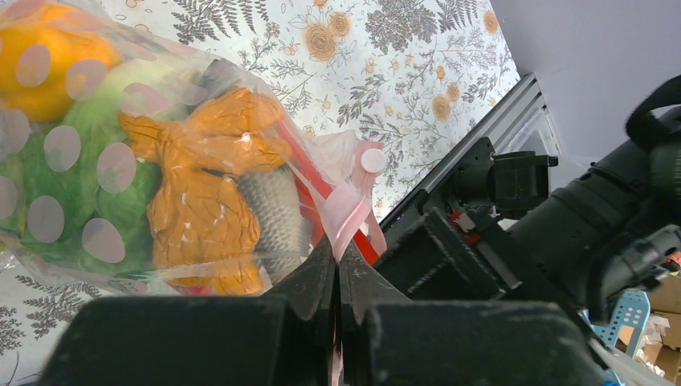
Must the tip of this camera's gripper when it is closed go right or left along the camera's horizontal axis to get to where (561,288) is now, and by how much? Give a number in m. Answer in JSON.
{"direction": "right", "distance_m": 0.112}

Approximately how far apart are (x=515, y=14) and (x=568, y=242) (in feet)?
2.033

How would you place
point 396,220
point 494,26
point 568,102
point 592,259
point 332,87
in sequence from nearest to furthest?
point 592,259 → point 332,87 → point 396,220 → point 494,26 → point 568,102

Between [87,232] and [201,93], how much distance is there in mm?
104

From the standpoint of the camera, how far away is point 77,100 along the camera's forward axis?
19.8cm

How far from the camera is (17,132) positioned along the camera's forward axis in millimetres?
202

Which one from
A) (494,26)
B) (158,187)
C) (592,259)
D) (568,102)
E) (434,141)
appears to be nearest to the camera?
(592,259)

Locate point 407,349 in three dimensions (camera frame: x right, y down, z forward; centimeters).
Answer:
(0.6, 1.4, 3.1)

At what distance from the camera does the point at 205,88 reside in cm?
21.3

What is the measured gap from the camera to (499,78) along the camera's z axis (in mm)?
623

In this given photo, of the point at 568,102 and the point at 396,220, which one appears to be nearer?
the point at 396,220

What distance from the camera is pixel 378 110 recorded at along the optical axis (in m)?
0.473

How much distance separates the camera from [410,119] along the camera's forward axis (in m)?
0.505

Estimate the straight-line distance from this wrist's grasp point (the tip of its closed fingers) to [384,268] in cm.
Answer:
5.2

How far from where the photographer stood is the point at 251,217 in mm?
202

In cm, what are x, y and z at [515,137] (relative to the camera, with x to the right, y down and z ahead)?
(32.5, -11.1, 64.3)

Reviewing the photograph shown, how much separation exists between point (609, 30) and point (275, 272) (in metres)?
0.674

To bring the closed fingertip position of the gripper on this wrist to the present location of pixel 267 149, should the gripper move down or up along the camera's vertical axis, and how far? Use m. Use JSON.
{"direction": "up", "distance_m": 0.046}

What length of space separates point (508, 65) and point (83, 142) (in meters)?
0.674

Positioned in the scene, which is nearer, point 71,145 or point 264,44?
point 71,145

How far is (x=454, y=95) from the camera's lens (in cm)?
55.7

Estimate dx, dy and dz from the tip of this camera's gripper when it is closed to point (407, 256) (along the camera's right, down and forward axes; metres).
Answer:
(0.037, 0.013, 0.033)

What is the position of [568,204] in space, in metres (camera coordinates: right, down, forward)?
(0.119, 0.004, 0.181)

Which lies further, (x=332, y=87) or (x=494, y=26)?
(x=494, y=26)

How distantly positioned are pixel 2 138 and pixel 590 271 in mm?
335

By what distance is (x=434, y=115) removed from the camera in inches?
20.95

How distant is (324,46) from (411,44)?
0.500ft
